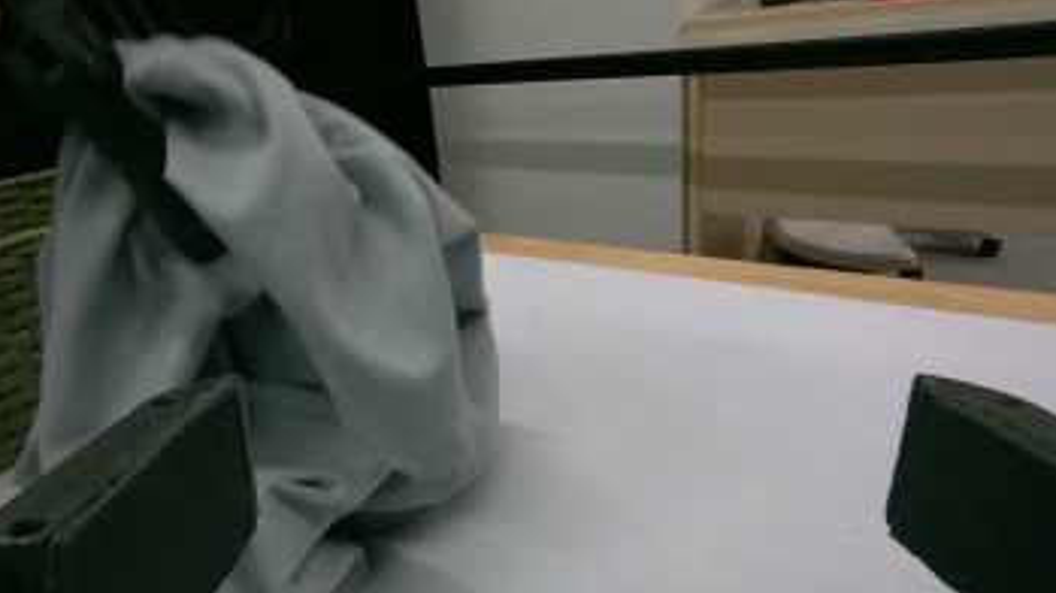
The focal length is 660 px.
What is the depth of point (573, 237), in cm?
176.9
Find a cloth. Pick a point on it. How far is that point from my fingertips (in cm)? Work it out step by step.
Where the fingertips would meet: pixel (562, 392), depth ≈ 11.2 cm
Cloth: pixel (340, 307), depth ≈ 21.0 cm
Ahead = object depth - fingertip depth = 21.0 - 11.2 = 9.8 cm
Right of the fingertips ≈ -6.3 cm
Down from the fingertips ≈ -2.1 cm
Distance = √(ahead² + right² + down²) = √(9.8² + (-6.3)² + (-2.1)²) = 11.8 cm
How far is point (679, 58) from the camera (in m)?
1.13
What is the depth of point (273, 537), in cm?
23.2
